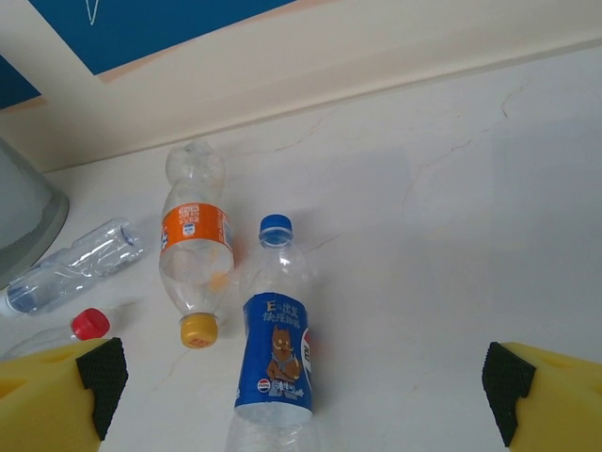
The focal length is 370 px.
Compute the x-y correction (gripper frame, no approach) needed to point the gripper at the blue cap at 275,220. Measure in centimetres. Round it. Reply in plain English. The in-plane displacement from the gripper axis to the blue cap at 275,220 amounts to 3 centimetres left and 8 centimetres down.
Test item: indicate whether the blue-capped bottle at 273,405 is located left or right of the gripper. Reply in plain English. Compared with the jaws, the blue-capped bottle at 273,405 is off to the left.
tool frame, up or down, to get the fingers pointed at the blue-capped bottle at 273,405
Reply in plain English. For pointing at the blue-capped bottle at 273,405, the required vertical shift in the end effector's frame is down.
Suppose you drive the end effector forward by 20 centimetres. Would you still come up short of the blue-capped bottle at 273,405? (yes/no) no
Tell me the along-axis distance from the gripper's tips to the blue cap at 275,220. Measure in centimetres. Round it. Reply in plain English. Depth-wise, along the approach, the blue cap at 275,220 lies in front of the fingers by 24 centimetres.
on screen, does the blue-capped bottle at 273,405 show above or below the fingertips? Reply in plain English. The blue-capped bottle at 273,405 appears below the fingertips in the shot.
